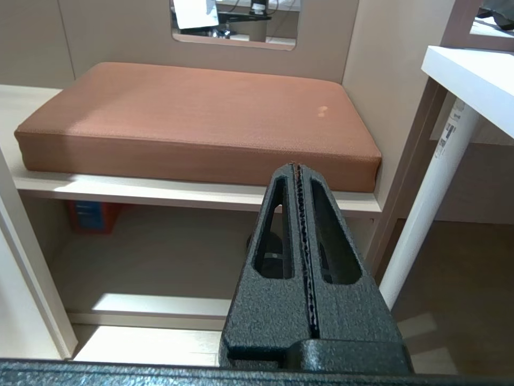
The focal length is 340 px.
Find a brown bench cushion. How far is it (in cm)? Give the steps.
Position in the image: (150, 121)
Endpoints: (33, 113), (370, 135)
Span in the image = √((370 − 33)² + (135 − 113)²) = 338 px
Physical span ≈ 65.2 cm
Distance = focal length × physical span / span in the image = 340 × 65.2 / 338 = 65.6 cm
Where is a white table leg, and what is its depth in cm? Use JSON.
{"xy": [461, 122], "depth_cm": 45.6}
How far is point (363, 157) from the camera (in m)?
0.64
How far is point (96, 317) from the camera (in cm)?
82.6
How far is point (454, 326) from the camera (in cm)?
92.8
